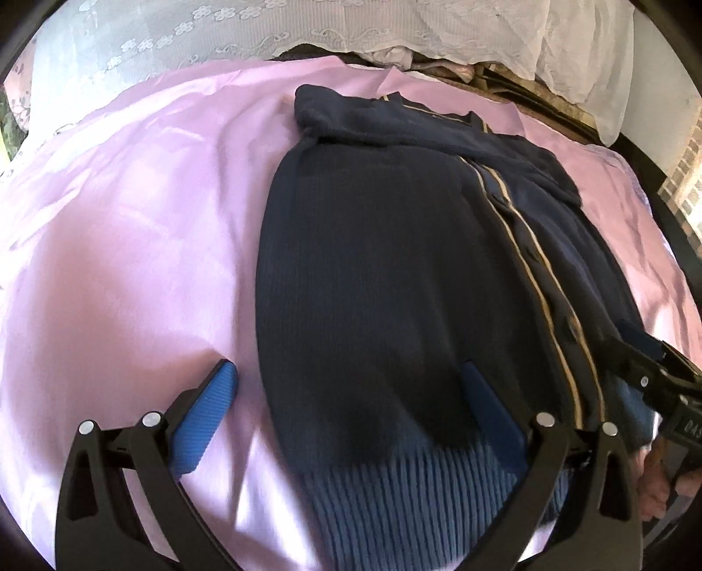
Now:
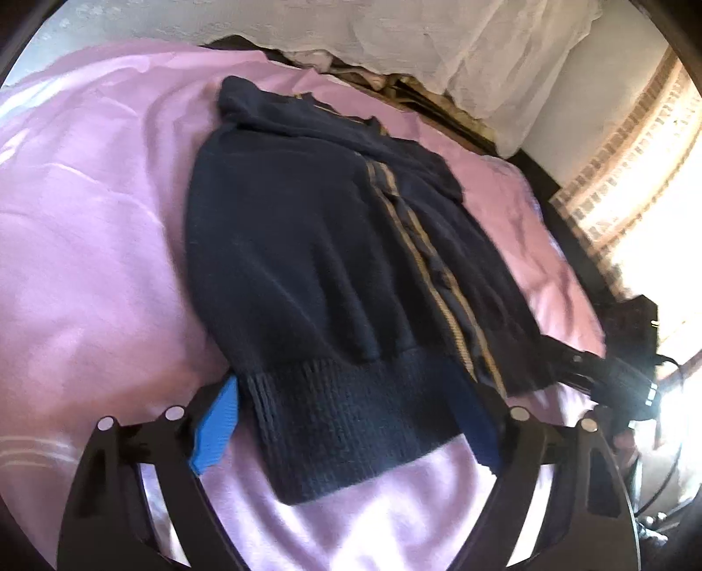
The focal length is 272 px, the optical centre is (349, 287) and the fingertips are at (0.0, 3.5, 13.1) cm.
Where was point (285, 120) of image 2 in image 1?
[372, 127]
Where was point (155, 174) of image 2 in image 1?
[226, 210]
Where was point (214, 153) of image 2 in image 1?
[293, 178]
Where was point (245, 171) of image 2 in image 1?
[330, 197]
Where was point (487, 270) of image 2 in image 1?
[612, 296]
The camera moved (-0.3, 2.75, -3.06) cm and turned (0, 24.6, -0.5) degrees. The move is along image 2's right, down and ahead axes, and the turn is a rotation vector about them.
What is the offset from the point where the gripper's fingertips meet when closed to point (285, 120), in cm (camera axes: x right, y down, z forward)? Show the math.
Match in image 1: (372, 127)
Lens distortion: too large to triangulate
Depth ~ 23.5 cm
Right of the camera ~ -6.6 cm
Down from the camera ~ -17.2 cm
Offset = (right, down, depth) - fingertips = (-6.6, -17.2, 23.5) - (0.0, 3.5, 13.1) = (-6.6, -20.7, 10.4) cm
Is that point where the fingertips would close? no
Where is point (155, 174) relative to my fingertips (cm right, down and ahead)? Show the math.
Match in image 1: (226, 210)
Lens distortion: too large to triangulate
Depth ~ 13.9 cm
Right of the camera ~ -13.4 cm
Down from the camera ~ -7.8 cm
Offset = (right, down, depth) - fingertips = (-13.4, -7.8, 13.9) - (0.0, 3.5, 13.1) = (-13.4, -11.3, 0.8) cm
Is that point where the fingertips would close? no
